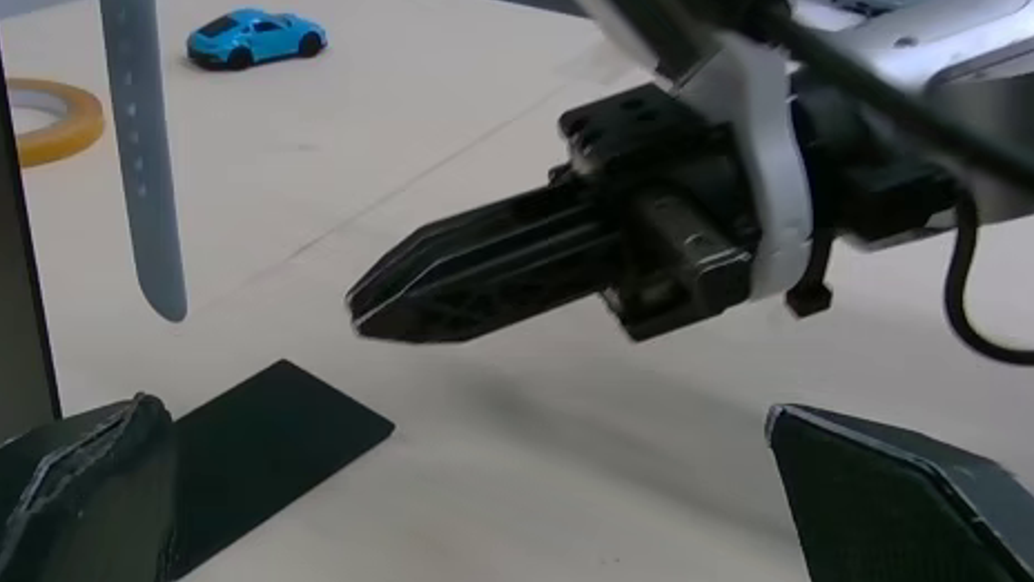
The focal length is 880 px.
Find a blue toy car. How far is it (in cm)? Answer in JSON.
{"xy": [250, 36], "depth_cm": 58.4}
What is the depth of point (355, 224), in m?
0.414
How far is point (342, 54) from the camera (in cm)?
61.9
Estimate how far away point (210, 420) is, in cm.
29.5
